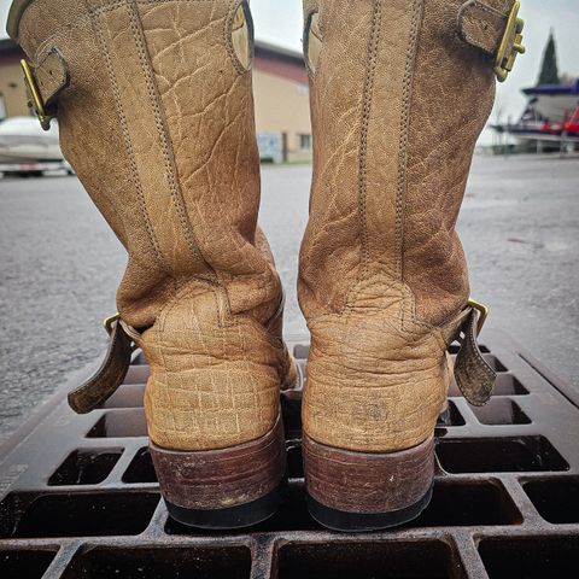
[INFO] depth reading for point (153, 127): 18.0 in
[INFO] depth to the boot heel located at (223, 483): 19.0 in
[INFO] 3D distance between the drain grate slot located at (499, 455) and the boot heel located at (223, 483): 7.6 in
